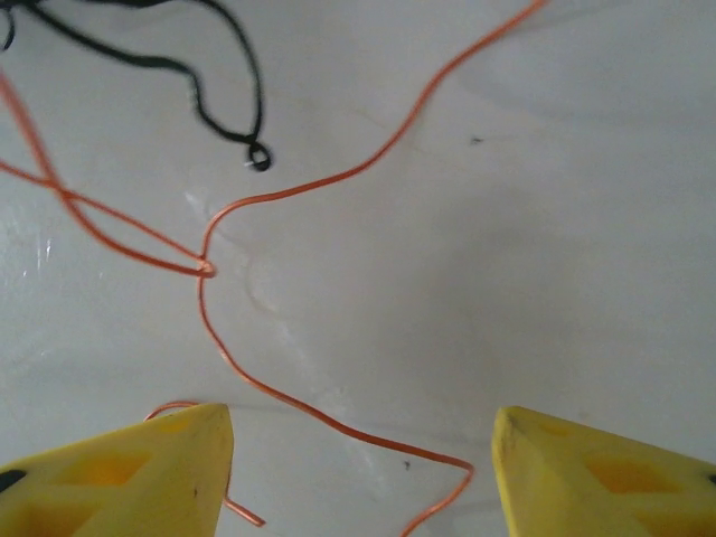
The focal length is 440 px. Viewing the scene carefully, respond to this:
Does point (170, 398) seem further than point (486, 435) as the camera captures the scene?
Yes

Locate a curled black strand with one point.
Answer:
(228, 132)

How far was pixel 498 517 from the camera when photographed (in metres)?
0.139

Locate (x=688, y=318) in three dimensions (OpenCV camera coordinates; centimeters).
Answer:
(9.1, 1.4, 11.9)

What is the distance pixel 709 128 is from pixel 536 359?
3.01 inches

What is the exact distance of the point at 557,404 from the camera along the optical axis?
0.130 metres

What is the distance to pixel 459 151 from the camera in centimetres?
13.0

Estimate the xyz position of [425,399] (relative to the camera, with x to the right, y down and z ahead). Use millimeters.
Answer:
(22, 42, 141)

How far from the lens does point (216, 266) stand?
0.156 metres

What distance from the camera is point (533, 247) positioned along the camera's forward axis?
128 mm

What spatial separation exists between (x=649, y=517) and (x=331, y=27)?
0.465 feet

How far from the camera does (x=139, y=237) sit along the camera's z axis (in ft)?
0.534

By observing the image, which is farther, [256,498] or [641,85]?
[256,498]

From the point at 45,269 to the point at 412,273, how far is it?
0.148 meters

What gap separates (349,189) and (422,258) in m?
0.032

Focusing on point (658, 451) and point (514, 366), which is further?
point (514, 366)

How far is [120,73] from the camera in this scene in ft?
0.517

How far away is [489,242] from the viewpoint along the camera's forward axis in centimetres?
13.1
